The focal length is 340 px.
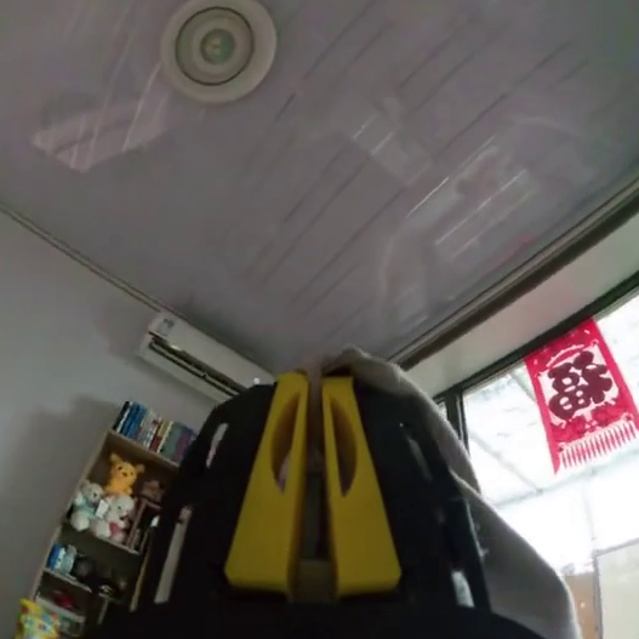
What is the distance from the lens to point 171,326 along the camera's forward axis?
2084 mm

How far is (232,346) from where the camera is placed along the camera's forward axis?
2.424 metres

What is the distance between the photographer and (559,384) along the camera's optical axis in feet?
4.942

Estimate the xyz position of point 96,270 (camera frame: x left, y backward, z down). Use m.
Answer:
(1.561, -2.116, -0.386)

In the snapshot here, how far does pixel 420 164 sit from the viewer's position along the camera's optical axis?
4.638ft

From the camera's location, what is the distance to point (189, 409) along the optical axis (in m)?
2.015

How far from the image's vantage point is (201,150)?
1525mm

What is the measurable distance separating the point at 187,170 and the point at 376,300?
4.087 ft

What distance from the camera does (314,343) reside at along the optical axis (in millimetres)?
2266

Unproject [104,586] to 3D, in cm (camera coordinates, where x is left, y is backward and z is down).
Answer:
(93.9, -98.4, 108.6)

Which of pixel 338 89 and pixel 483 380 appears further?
pixel 483 380

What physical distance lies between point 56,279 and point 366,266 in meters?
2.044

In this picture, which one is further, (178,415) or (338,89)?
(178,415)

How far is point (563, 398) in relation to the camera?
57.22 inches

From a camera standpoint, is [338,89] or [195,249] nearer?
[338,89]

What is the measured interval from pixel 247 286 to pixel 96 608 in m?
1.873

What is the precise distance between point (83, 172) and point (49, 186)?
1.091 ft

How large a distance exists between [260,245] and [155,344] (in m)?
0.909

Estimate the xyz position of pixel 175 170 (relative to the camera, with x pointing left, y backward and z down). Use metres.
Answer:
(0.738, -1.612, -0.787)

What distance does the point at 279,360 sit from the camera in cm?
243.3

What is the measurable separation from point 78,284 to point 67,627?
6.689ft
